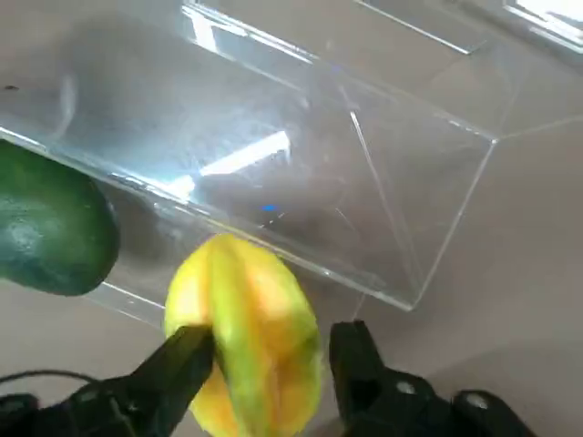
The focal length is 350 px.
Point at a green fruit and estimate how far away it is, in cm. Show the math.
Position in the image: (59, 234)
Opposite edges: (59, 164), (59, 293)
Apparent span = 293 - 164 = 129 px
Real span: about 6.0 cm
Depth = focal length * real span / apparent span = 350 * 6.0 / 129 = 16.3 cm
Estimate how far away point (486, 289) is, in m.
0.241
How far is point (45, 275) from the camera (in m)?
0.154
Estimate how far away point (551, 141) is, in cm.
23.0
